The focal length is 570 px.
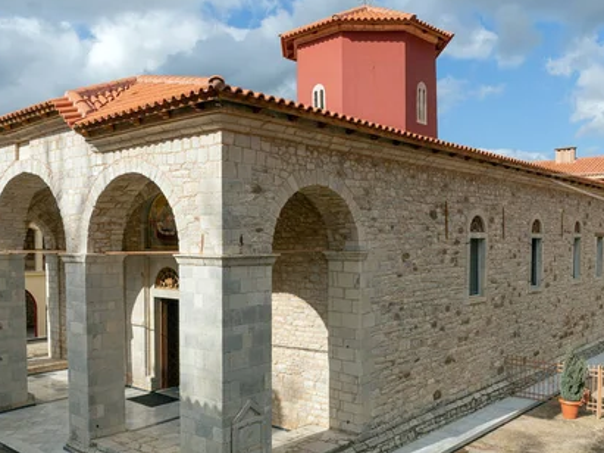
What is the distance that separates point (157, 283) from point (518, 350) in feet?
28.6

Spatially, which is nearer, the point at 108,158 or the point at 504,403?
the point at 108,158

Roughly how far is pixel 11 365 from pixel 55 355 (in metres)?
4.48

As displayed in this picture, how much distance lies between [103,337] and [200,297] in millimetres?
2982

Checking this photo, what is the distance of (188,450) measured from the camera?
24.4ft

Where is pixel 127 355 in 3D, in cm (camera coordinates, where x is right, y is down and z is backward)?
(-413, 305, -1358)

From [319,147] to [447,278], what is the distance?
4.33 m

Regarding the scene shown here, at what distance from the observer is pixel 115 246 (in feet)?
31.2

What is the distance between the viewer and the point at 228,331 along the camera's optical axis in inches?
281

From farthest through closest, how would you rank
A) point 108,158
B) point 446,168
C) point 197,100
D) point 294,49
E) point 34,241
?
point 34,241, point 294,49, point 446,168, point 108,158, point 197,100

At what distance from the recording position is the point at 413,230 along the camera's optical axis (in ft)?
33.6

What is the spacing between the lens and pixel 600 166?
2991cm

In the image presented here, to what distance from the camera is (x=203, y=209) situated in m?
7.28

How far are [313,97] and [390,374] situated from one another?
734 centimetres

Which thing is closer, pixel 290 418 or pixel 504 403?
pixel 290 418

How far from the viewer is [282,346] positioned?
10401 millimetres

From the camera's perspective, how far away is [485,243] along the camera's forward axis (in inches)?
485

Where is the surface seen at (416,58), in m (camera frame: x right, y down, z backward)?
(2.85, -4.17, -14.16)

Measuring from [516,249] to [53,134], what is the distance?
1034 centimetres

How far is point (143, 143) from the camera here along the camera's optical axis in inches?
325

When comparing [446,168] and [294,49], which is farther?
[294,49]

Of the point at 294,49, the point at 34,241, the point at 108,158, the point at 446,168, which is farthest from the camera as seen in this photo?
the point at 34,241

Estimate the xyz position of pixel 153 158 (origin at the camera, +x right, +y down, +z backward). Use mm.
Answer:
(-2068, -951, -8102)
